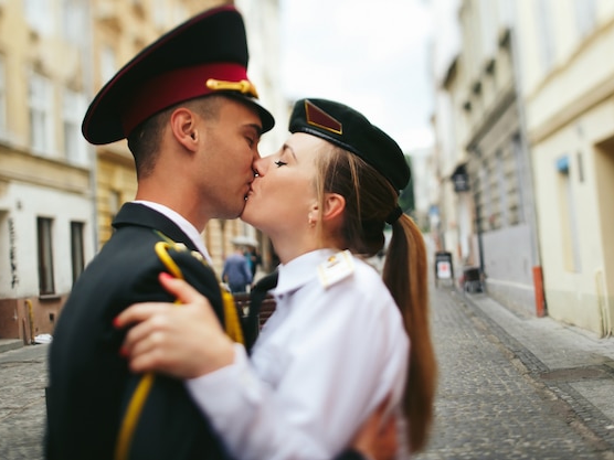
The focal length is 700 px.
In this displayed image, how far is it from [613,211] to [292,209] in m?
8.44

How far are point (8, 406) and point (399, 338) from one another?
6.31 metres

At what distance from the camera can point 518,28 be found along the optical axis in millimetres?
12820

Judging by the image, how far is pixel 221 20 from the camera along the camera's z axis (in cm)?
190

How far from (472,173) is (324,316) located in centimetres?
2002

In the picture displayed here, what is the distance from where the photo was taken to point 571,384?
259 inches

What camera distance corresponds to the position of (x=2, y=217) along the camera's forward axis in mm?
13906

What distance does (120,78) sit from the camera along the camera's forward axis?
1.85 m

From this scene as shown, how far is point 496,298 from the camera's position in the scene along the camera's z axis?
53.3 ft

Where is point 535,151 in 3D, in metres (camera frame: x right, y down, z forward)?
(4.12, -1.42, 12.63)

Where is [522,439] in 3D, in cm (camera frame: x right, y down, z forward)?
(149, 145, 484)

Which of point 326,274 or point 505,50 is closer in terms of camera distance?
point 326,274

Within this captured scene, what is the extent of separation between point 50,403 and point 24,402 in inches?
239

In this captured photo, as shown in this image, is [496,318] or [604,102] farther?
[496,318]

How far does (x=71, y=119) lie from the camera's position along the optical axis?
1767cm

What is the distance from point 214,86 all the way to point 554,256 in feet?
35.5

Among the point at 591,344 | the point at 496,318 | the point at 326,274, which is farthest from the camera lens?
the point at 496,318

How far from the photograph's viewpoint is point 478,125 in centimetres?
1805

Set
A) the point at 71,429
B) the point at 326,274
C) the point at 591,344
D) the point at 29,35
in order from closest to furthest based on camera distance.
the point at 71,429 < the point at 326,274 < the point at 591,344 < the point at 29,35

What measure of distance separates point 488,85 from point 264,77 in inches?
975

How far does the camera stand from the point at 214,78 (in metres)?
1.90

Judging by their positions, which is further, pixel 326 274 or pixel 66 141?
pixel 66 141

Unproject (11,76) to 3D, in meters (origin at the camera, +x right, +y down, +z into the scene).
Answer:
(-6.15, -3.20, 14.57)
